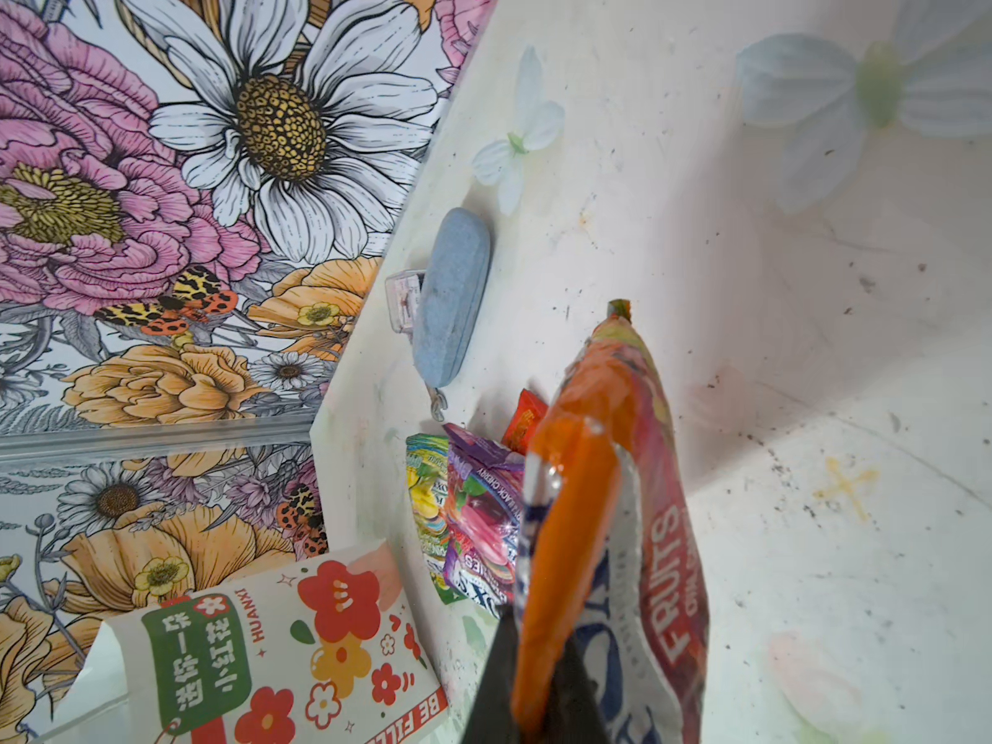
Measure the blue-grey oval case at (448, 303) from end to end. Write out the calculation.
Real size ≈ 15.8 cm
Endpoints: (427, 384), (472, 214)
Apparent size = √((472 − 427)² + (384 − 214)²) = 176 px
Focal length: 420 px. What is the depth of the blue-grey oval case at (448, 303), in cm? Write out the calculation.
Depth = focal length × real size ÷ apparent size = 420 × 15.8 ÷ 176 = 37.7 cm
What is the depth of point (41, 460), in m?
0.677
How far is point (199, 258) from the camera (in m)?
0.506
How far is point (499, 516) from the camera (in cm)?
29.1
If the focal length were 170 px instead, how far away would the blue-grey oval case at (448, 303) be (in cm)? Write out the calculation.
Depth = focal length × real size ÷ apparent size = 170 × 15.8 ÷ 176 = 15.3 cm
